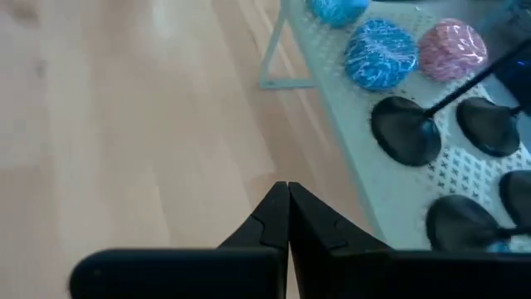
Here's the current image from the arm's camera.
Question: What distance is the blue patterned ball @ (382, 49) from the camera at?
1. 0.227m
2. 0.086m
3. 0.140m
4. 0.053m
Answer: 1

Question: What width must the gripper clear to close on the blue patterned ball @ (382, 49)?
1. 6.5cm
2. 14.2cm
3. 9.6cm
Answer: 1

